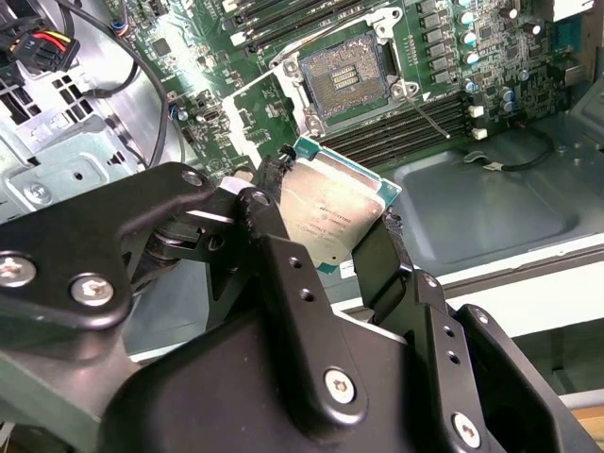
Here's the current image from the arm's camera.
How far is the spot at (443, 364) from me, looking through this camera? 8.0 cm
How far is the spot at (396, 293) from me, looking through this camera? 11.8 cm
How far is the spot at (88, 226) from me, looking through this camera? 7.4 cm
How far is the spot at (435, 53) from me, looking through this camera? 27.4 cm
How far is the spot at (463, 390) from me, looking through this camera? 7.6 cm
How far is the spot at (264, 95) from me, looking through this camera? 30.0 cm
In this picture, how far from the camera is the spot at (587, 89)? 26.3 cm
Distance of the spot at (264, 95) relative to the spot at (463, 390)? 27.0 cm
